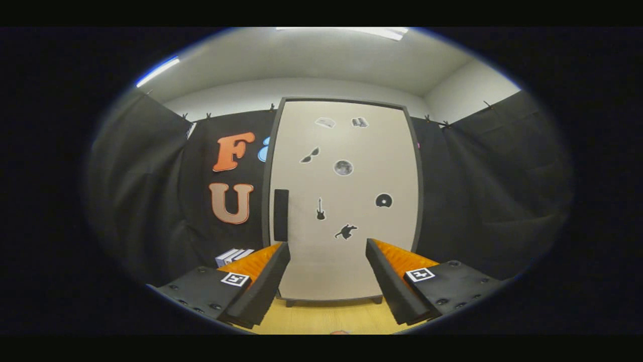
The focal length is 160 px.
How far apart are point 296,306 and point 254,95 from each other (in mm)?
2279

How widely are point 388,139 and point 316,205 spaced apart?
0.273 m

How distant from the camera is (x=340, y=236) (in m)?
0.369

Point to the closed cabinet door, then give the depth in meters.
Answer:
[343,271], 0.367 meters

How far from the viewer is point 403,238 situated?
373 millimetres

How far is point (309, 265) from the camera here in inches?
14.33

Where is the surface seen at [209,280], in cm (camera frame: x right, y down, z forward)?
(-6.6, 6.1, 6.1)

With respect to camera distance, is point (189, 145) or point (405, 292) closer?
point (405, 292)

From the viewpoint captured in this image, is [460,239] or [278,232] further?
[460,239]

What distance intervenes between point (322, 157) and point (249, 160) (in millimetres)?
798

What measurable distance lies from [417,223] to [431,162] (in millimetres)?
1063

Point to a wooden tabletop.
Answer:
[327,318]

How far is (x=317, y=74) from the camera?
1.647 m

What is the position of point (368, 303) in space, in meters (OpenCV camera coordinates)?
(0.188, 0.582, 0.524)

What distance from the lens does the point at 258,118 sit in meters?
1.128

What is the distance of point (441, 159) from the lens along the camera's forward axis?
1099 millimetres

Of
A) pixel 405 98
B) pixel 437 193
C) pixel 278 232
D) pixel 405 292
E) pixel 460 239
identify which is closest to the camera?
pixel 405 292

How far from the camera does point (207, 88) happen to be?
5.004 ft

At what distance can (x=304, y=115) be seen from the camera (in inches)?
15.85
